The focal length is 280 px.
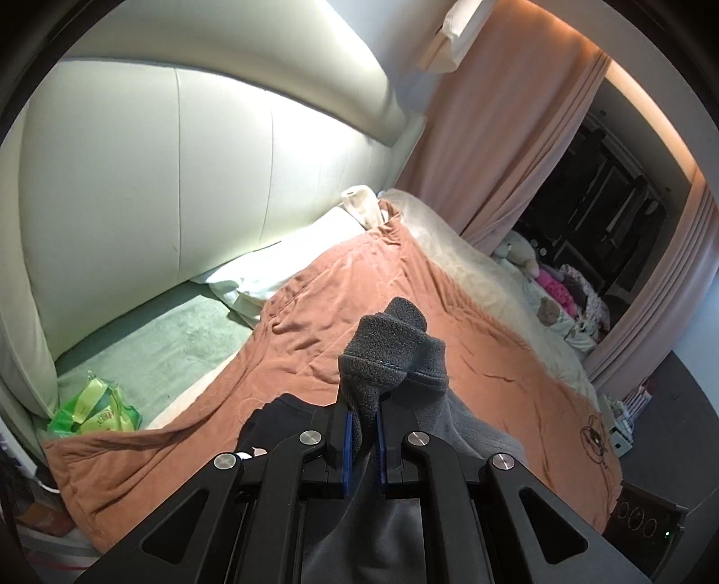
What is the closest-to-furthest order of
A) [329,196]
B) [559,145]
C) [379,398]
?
[379,398], [329,196], [559,145]

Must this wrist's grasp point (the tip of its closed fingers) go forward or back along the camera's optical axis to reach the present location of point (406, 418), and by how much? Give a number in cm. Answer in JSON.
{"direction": "back", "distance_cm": 3.7}

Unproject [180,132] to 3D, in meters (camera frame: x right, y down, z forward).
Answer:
(-0.238, -0.235, 0.251)

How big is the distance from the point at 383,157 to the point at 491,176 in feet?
2.021

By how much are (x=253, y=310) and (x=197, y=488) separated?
47.4cm

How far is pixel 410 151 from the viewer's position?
4.241 ft

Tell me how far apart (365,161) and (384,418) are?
3.356ft

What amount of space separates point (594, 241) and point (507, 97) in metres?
1.645

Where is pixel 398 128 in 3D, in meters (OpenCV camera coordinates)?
(0.175, -0.851, 1.093)

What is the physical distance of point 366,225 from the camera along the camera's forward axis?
2.547 ft

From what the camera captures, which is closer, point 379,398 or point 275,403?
point 379,398

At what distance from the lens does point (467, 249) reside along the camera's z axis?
3.983 ft

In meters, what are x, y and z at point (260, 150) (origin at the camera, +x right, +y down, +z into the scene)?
(-0.184, -0.291, 0.422)

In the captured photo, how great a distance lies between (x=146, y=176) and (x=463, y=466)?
40.0 cm

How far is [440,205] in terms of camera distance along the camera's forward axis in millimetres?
1448

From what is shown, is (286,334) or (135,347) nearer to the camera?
(135,347)

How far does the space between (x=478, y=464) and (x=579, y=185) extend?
2.189 meters

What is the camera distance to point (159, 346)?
1.180 feet

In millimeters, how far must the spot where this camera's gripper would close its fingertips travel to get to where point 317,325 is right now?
366

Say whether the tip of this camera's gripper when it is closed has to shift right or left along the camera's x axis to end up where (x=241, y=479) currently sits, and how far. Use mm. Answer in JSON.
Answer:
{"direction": "left", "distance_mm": 32}

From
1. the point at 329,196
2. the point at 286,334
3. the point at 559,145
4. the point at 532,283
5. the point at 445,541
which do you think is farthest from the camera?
the point at 532,283

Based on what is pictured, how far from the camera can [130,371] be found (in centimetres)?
29.6

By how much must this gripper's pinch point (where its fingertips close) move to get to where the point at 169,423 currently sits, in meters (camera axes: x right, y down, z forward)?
(-0.231, 0.102, 0.124)

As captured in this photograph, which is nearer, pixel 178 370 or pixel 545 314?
pixel 178 370

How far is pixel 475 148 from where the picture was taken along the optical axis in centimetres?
122.4

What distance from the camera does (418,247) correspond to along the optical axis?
89.8cm

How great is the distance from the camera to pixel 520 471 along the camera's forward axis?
55 millimetres
